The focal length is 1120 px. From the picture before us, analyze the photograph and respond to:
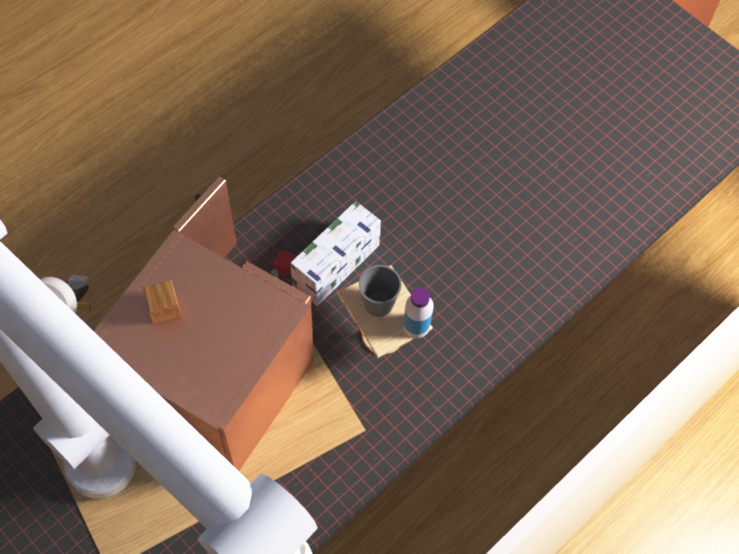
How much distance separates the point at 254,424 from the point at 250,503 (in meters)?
0.643

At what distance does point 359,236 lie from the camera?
198.6cm

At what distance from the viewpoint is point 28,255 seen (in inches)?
113.29

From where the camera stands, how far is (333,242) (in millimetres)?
1979

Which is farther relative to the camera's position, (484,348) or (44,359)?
(484,348)

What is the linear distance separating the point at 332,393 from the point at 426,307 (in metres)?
0.263

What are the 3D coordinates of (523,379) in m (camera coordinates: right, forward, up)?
(0.376, 2.752, -0.252)

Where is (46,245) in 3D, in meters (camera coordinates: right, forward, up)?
(-0.831, 2.892, 0.082)

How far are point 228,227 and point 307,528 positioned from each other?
90.0cm

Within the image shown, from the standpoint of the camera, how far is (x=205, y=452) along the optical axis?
46.74 inches

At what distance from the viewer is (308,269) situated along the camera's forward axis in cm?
195.4

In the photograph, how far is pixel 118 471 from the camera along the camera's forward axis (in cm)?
184.0

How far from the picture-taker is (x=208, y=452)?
3.902 feet

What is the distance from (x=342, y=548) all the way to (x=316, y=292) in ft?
2.717

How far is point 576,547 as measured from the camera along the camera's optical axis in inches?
101.11

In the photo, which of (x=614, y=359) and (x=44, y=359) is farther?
(x=614, y=359)

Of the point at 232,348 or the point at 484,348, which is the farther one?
the point at 484,348
